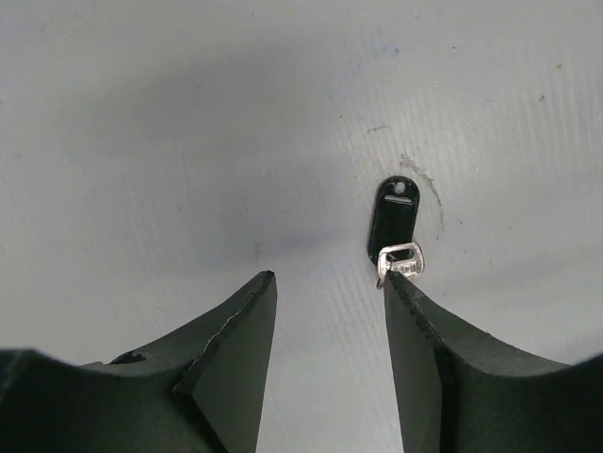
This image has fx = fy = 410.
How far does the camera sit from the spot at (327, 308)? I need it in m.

0.22 meters

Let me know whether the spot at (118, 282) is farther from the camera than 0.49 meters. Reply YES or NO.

NO

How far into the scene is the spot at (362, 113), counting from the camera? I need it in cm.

20 centimeters

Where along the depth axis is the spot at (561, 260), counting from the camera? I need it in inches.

8 inches

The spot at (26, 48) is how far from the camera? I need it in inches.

8 inches

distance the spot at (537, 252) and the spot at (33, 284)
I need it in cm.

26 centimeters

